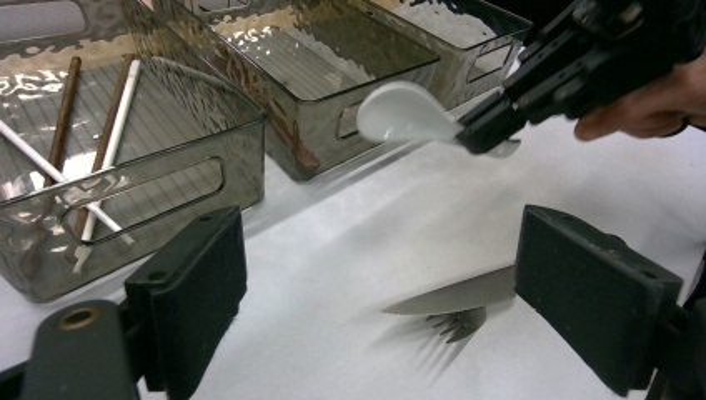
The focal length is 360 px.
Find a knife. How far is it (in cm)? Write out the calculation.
Pixel: (487, 289)
Edge pixels: (448, 285), (456, 310)
Apparent size = √((456 − 448)² + (310 − 285)²) = 26 px
Physical size ≈ 1.6 cm
Depth = focal length × physical size / apparent size = 360 × 1.6 / 26 = 22.2 cm
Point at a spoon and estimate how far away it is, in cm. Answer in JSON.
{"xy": [403, 115], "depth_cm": 23.6}
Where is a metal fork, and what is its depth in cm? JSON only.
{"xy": [460, 324], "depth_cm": 23.2}
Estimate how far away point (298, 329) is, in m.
0.21
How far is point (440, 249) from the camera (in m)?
0.27
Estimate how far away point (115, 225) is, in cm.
22.1
